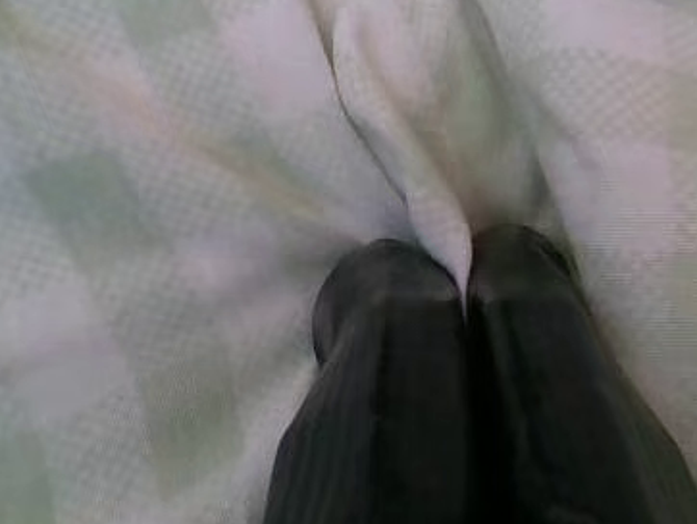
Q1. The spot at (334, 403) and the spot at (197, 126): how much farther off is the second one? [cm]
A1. ~2.4 centimetres.

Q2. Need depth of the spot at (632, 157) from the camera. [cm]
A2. ~8.2 centimetres.

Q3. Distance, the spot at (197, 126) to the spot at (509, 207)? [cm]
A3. ~3.8 centimetres.

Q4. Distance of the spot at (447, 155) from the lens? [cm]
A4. ~9.5 centimetres.

